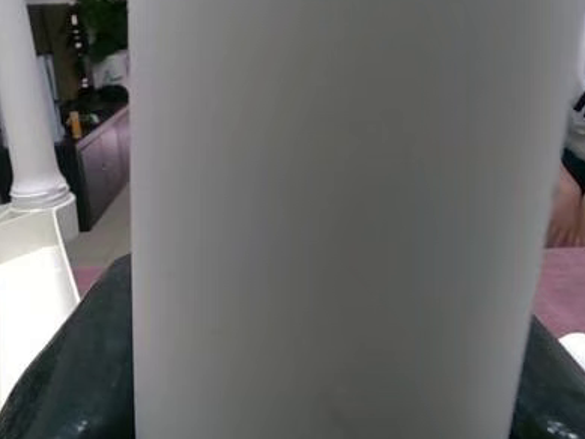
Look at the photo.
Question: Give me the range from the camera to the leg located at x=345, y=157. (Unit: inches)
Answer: The depth is 2.0 in.

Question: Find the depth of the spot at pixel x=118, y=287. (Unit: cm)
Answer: Close to 6.6 cm.

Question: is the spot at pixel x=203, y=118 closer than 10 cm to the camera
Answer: yes

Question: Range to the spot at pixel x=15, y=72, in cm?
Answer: The depth is 44.8 cm.

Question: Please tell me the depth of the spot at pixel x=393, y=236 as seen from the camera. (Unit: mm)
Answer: Its depth is about 53 mm.

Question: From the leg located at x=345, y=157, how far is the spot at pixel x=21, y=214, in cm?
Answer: Roughly 48.6 cm.

